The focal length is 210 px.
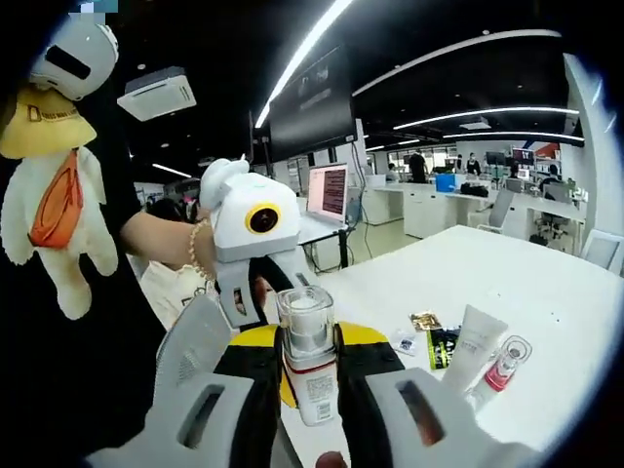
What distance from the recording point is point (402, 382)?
0.054 metres

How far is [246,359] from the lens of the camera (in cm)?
7.1

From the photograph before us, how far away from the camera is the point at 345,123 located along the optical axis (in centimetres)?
55.5

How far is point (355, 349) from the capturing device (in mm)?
81

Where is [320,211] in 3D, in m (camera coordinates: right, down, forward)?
(0.051, -0.106, 0.926)

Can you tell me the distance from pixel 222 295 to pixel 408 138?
618.6cm

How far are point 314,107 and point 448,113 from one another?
16.660 ft

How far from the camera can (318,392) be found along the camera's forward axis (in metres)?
0.104

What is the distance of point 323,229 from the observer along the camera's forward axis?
792 millimetres

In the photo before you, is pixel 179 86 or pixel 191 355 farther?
pixel 179 86

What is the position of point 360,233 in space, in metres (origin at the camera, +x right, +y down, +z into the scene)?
(0.917, -0.019, 3.609)

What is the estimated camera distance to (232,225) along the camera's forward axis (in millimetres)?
149

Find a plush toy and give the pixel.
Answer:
[50,185]

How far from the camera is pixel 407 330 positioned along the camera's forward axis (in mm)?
382

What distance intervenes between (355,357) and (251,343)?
1.89 inches

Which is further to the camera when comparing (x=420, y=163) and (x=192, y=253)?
(x=420, y=163)

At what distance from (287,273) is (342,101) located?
584 mm

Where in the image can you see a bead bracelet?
(191, 249)

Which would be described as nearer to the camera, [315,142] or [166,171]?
[315,142]
